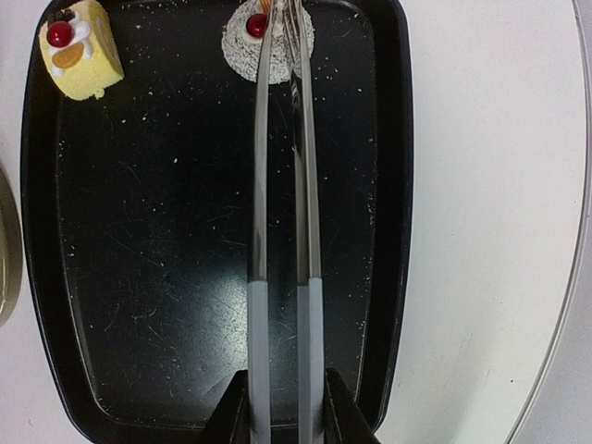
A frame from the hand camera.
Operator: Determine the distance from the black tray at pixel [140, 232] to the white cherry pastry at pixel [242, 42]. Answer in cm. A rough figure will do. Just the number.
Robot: 14
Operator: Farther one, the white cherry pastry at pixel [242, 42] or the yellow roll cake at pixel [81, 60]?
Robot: white cherry pastry
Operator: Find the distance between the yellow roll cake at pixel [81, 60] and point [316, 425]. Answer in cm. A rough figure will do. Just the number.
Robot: 19
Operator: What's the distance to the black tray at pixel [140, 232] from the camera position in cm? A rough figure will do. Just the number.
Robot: 18
